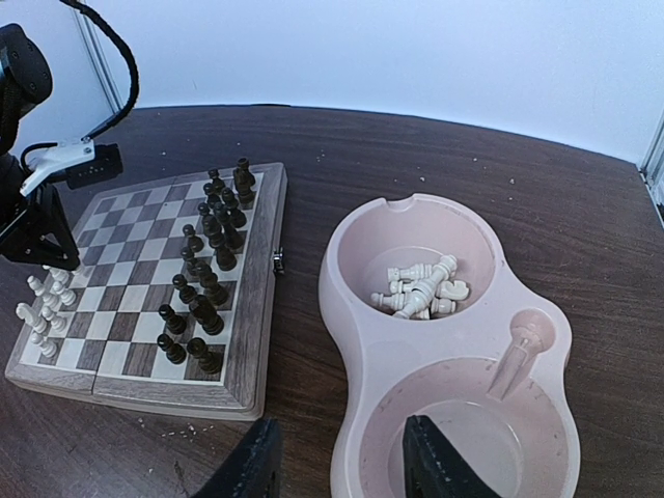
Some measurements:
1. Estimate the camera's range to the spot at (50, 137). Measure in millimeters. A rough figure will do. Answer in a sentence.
From the viewpoint of this photo, the spot at (50, 137) is 615 mm away.
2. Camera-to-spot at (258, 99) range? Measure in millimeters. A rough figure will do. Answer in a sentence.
The range from the camera to the spot at (258, 99) is 629 mm.
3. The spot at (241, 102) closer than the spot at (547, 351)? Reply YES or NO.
NO
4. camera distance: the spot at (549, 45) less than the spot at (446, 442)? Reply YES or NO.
NO
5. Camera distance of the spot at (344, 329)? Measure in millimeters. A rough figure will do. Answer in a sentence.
The camera's distance to the spot at (344, 329) comes out to 242 mm.
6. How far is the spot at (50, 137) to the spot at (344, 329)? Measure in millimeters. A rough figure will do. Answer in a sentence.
The straight-line distance between the spot at (50, 137) and the spot at (344, 329) is 843 mm.
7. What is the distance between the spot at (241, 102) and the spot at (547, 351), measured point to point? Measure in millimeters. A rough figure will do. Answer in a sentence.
A straight line from the spot at (241, 102) to the spot at (547, 351) would be 670 mm long.
